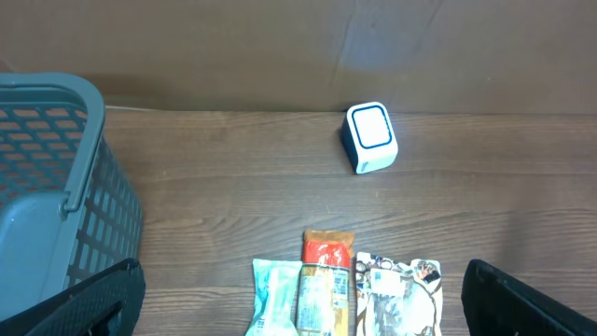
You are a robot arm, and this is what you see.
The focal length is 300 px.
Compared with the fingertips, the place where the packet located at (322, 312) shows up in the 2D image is lower.
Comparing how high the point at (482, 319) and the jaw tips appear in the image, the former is lower.
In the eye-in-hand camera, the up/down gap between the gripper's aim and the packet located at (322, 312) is 34.4 centimeters down.
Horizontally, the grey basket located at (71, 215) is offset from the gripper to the left.
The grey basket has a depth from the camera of 29.9 centimeters.
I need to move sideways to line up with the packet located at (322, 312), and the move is 3.5 centimeters right.
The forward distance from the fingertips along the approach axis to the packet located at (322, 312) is 26.1 centimeters.
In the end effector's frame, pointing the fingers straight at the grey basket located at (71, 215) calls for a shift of 22.8 centimeters left and 10.0 centimeters down.
